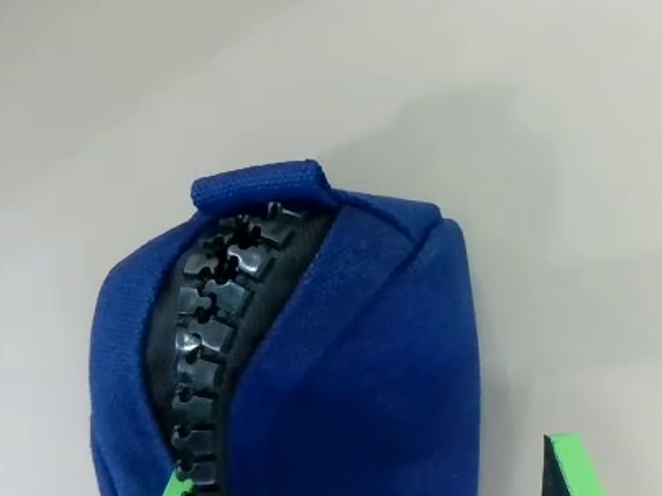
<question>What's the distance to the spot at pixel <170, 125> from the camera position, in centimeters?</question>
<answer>The camera is 20.1 cm from the spot at pixel <170, 125>.</answer>
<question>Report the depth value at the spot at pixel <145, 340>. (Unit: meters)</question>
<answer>The spot at pixel <145, 340> sits about 0.135 m away.</answer>
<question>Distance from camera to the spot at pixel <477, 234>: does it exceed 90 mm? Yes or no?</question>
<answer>yes</answer>
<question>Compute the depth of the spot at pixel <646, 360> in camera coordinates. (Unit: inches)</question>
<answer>Estimated at 7.6 in.</answer>
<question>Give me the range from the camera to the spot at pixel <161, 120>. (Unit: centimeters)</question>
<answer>It's 20.1 cm away.</answer>
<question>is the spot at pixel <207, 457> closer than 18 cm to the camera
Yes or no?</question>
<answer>yes</answer>
